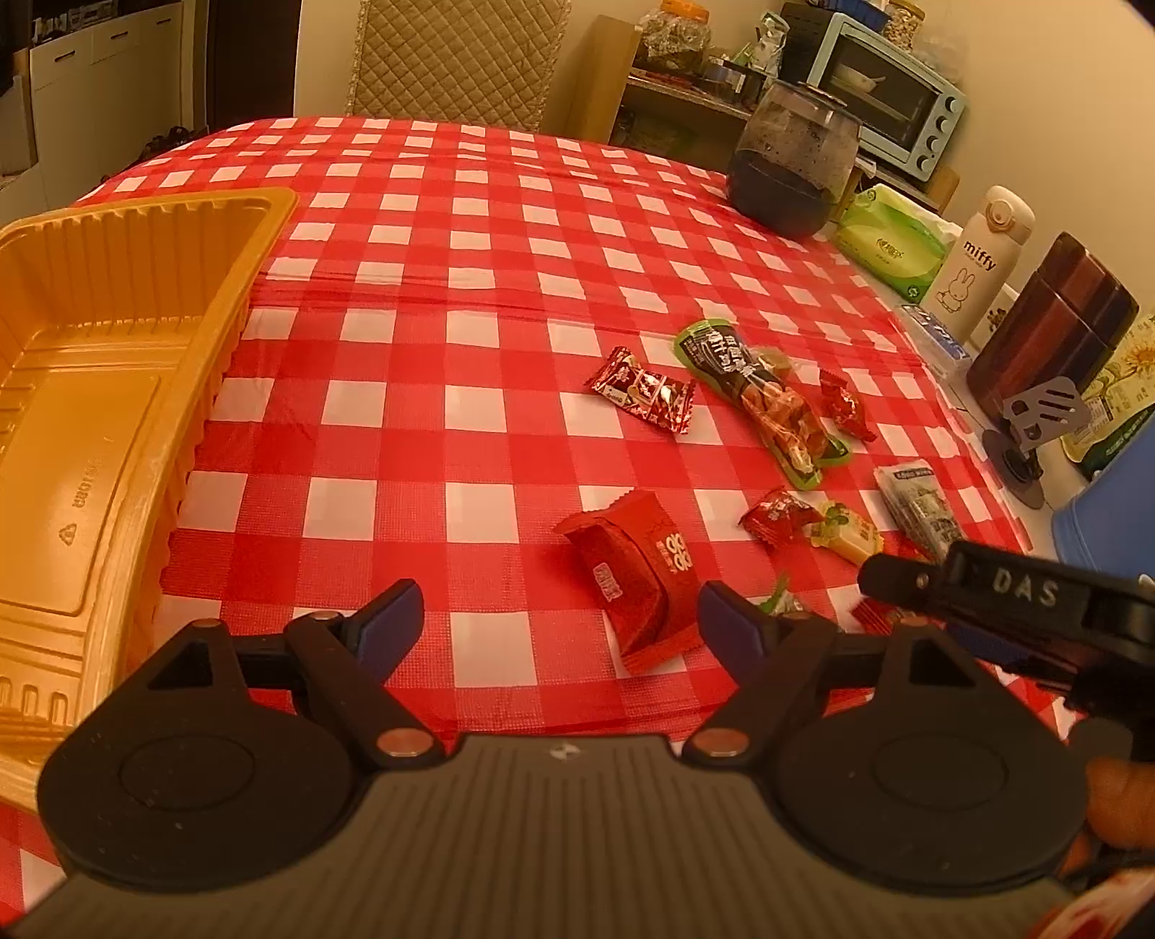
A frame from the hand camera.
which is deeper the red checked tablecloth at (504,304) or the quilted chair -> the quilted chair
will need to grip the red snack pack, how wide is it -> around 3.6 cm
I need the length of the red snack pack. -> around 6.0 cm
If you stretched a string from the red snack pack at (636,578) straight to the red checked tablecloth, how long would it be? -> around 18.2 cm
